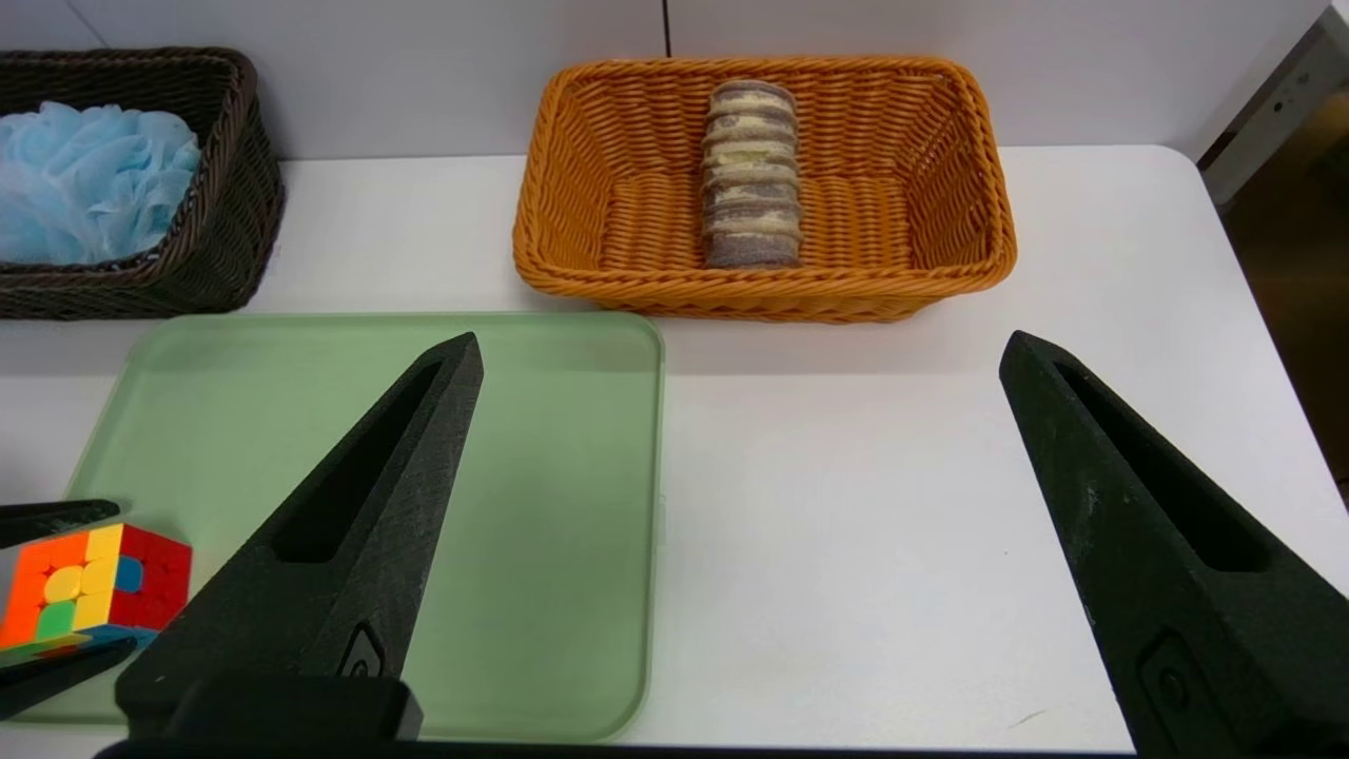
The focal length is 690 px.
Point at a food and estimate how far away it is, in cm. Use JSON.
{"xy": [750, 175], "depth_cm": 44.9}
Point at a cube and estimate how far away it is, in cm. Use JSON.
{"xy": [96, 579], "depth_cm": 35.7}
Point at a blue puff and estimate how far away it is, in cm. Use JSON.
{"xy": [89, 179], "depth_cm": 43.1}
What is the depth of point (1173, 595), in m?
0.073
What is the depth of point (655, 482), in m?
0.423
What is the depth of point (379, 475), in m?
0.088
